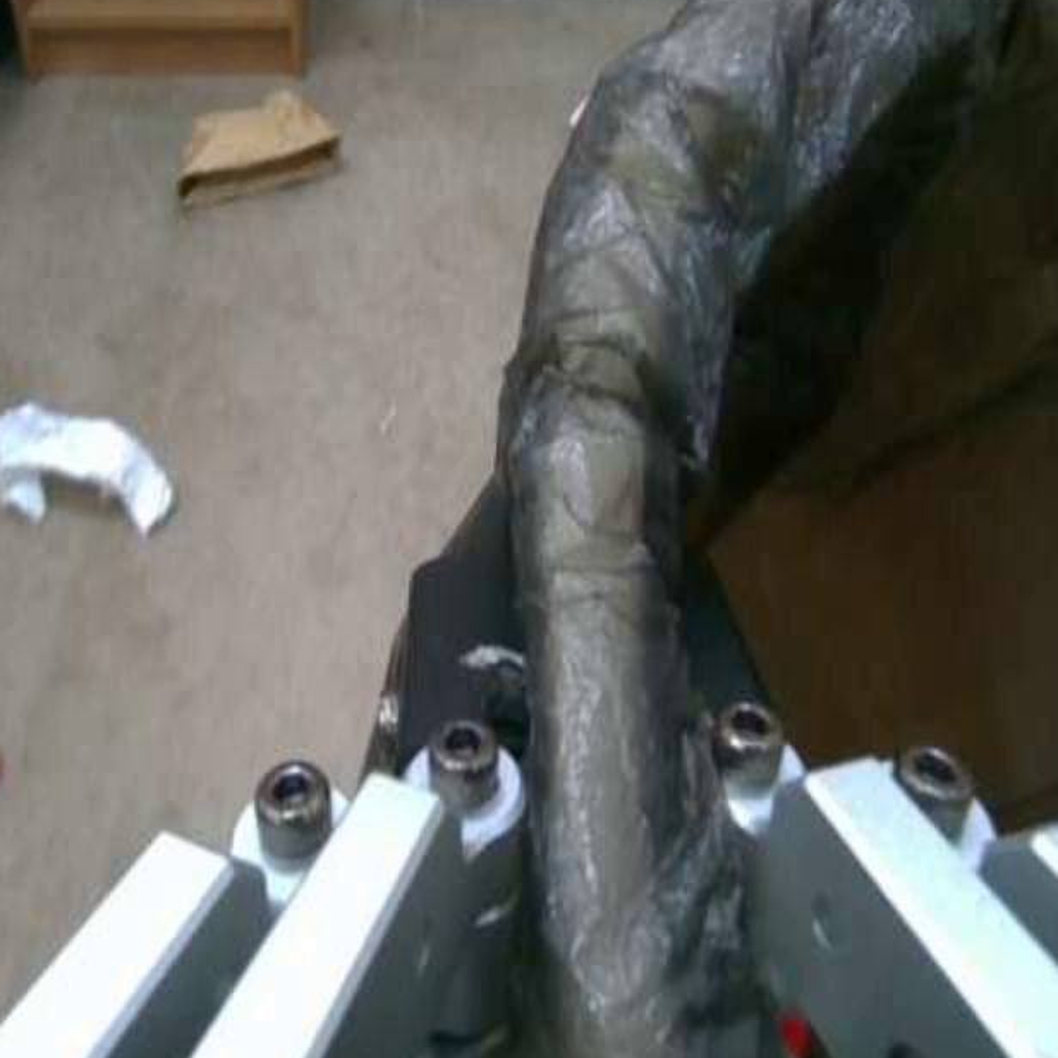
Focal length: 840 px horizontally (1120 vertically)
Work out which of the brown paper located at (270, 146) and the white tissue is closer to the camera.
The white tissue.

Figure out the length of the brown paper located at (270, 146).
0.183 m.

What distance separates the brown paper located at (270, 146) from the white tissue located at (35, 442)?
0.445 m.

